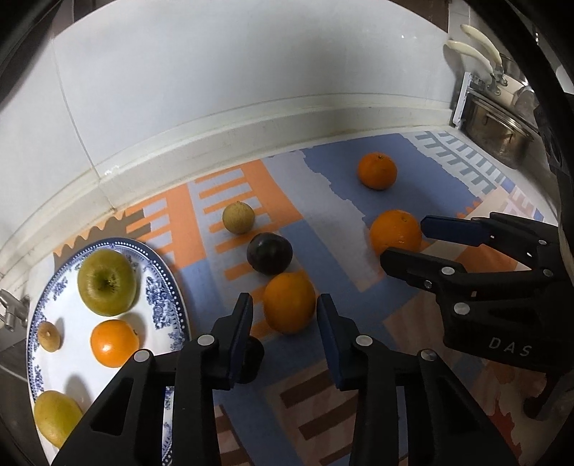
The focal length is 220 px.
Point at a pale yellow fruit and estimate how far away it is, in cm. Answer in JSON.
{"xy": [238, 217], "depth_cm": 16.5}
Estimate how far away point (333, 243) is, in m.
0.169
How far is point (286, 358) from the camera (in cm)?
11.7
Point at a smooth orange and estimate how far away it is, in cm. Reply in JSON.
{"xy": [377, 169], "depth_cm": 19.0}
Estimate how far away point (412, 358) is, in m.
0.065
